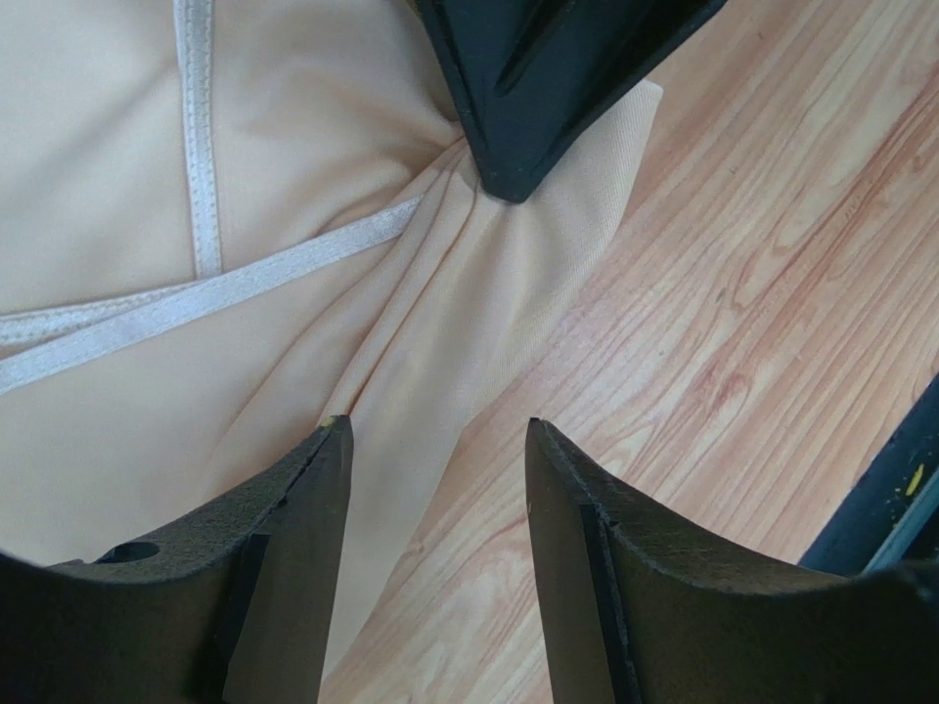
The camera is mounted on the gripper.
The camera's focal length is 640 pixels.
> left or right to line up w/ the cloth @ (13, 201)?
left
> please estimate depth for the cloth
In millimetres, please. Number only.
179
